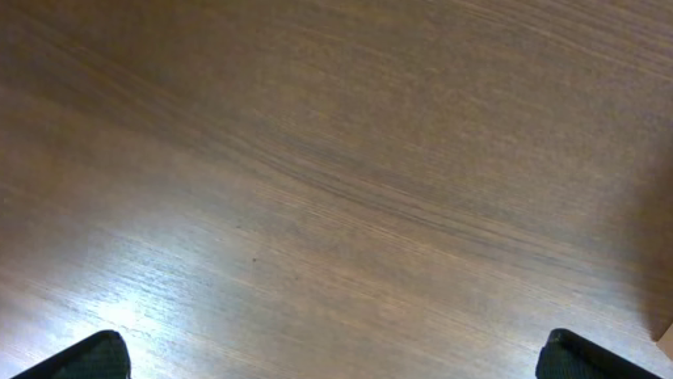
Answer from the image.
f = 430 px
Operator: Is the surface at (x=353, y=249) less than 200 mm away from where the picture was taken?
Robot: no
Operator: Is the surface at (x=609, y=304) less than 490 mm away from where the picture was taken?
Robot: yes
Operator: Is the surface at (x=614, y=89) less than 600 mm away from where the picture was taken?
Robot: yes
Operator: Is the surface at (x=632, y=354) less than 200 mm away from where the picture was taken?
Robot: no
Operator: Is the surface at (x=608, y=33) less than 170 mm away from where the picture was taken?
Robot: no
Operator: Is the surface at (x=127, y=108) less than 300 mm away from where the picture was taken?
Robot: no
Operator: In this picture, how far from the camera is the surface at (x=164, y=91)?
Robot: 370 mm
